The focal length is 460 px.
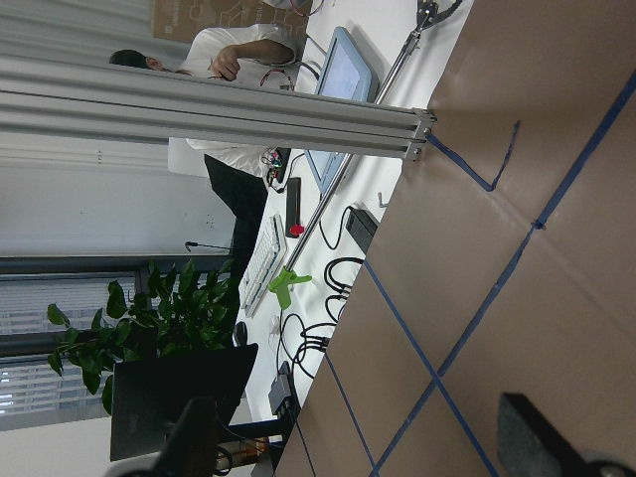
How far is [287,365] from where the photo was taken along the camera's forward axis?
127.9cm

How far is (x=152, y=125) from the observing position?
1.587ft

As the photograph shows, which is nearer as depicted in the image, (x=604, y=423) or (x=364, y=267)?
(x=604, y=423)

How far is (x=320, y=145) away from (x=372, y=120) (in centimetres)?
7.2

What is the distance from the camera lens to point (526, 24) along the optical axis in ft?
1.571

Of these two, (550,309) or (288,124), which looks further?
(288,124)

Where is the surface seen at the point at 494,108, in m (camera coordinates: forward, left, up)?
(0.519, -0.196, 0.146)

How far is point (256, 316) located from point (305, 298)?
1.375 feet

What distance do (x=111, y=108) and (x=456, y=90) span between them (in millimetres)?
397

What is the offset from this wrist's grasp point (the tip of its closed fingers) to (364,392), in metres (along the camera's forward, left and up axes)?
(0.618, -0.062, -0.201)

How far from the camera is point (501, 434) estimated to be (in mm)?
142

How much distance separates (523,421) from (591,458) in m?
0.377

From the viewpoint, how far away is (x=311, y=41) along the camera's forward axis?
3.794 feet

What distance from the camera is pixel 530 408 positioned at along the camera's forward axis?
0.132 meters

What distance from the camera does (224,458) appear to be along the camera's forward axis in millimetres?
1353

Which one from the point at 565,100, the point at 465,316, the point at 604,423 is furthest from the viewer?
the point at 465,316

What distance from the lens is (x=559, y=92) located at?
17.51 inches

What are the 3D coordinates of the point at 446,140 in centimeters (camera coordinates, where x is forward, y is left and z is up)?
(58.9, -16.1, 12.5)

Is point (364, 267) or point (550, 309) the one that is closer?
point (550, 309)

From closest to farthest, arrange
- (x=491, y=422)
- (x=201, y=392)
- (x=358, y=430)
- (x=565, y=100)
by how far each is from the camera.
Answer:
1. (x=565, y=100)
2. (x=491, y=422)
3. (x=358, y=430)
4. (x=201, y=392)

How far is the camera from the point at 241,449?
1.355 meters

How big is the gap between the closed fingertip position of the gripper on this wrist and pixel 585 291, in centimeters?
34.8

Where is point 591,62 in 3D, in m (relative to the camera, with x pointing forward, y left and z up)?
(0.415, -0.245, 0.159)

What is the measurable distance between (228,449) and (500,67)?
125.3cm

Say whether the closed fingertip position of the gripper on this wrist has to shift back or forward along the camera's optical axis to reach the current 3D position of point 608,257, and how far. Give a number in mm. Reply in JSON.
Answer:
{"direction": "forward", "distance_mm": 242}

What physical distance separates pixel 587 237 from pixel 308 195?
2.635 ft

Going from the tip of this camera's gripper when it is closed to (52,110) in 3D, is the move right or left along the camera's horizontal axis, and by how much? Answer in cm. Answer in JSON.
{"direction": "left", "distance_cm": 26.9}
